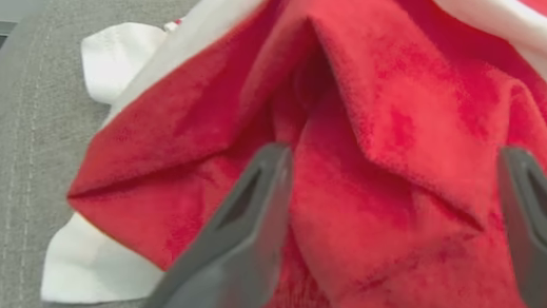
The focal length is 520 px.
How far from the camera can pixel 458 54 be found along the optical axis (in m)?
0.137

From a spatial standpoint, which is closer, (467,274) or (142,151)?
(467,274)

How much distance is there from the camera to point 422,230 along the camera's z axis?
0.395ft

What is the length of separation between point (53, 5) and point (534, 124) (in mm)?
281

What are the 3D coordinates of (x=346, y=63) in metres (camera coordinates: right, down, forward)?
(0.017, -0.021, 0.119)

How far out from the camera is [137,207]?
0.159 meters

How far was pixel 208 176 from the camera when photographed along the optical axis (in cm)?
15.7

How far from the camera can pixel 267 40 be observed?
5.25 inches

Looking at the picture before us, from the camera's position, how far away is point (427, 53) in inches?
5.20

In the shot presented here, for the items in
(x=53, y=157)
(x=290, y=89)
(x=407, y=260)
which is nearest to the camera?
(x=407, y=260)

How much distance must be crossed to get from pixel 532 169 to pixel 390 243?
0.138 feet

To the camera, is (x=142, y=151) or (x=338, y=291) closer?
(x=338, y=291)

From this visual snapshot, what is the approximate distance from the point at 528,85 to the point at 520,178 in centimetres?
6.3

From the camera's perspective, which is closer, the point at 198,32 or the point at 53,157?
the point at 198,32

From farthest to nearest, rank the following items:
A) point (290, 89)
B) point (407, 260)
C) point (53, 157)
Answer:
point (53, 157) > point (290, 89) > point (407, 260)

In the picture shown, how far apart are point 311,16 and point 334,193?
0.144 ft

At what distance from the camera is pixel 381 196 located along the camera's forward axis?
127 millimetres

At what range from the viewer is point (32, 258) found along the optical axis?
21.6 centimetres

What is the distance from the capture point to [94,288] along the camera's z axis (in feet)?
0.659

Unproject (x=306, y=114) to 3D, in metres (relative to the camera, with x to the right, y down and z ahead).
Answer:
(0.009, -0.011, 0.142)

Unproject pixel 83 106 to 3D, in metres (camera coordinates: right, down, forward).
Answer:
(-0.084, -0.022, 0.254)

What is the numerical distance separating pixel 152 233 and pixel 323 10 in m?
0.080

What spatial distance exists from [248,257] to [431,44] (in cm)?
8.0
